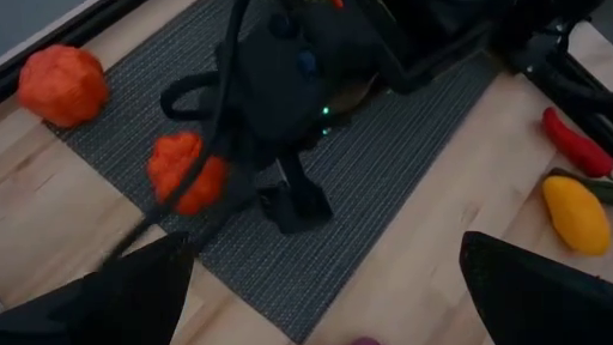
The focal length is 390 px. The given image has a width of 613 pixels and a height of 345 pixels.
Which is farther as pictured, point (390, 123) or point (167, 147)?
point (390, 123)

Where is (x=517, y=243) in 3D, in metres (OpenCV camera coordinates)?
(0.276, 0.093, 0.508)

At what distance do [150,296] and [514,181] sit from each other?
0.553 metres

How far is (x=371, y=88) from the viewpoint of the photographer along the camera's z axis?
26.0cm

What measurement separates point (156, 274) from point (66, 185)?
1.205 feet

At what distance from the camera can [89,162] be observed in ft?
1.292

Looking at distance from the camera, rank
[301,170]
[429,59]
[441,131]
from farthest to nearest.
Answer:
1. [441,131]
2. [301,170]
3. [429,59]

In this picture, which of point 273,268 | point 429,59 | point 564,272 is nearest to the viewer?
point 564,272

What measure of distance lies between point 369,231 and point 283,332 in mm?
150

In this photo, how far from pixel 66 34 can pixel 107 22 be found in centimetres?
4.5

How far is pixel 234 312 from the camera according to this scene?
394 mm

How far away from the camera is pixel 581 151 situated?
54.8cm

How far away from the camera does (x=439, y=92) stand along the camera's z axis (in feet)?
1.767

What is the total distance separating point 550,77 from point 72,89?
610mm

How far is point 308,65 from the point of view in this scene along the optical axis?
203mm

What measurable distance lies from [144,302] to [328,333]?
372 mm

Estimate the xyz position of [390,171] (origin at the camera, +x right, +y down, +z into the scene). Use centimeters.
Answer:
(10.5, 0.0, 48.6)

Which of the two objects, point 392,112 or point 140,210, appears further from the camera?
point 392,112

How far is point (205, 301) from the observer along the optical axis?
389 mm

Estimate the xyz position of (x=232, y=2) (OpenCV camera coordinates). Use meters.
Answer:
(-0.093, -0.212, 0.488)

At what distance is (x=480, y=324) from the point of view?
46.4 centimetres

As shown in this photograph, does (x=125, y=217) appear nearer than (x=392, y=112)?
Yes

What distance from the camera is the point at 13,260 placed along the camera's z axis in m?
0.353
